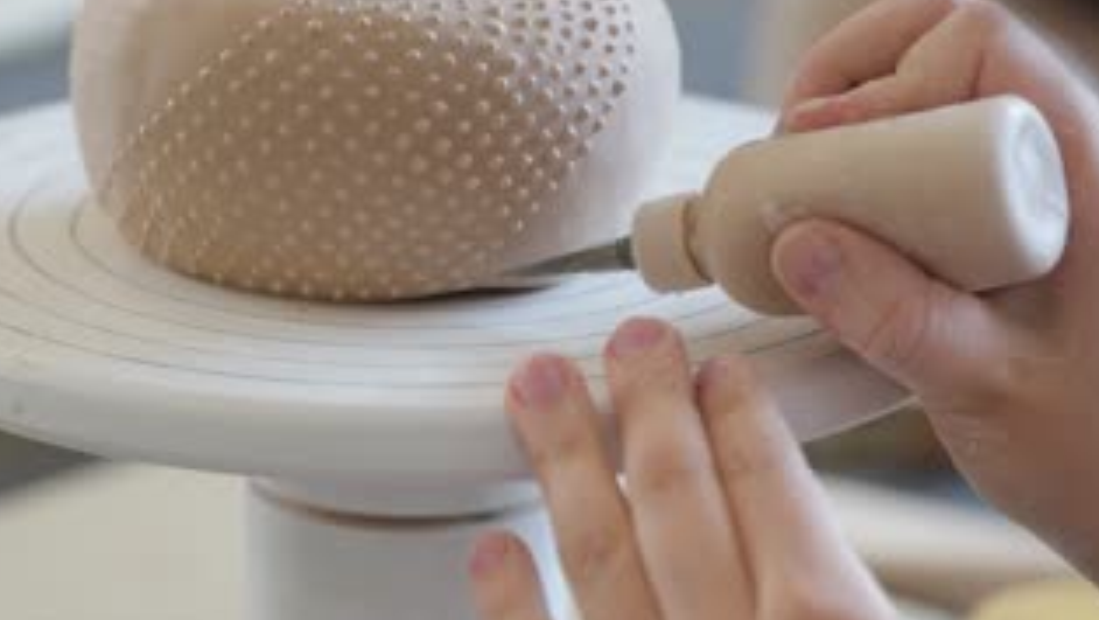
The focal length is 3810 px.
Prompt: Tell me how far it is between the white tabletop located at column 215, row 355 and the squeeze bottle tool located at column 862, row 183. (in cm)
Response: 15

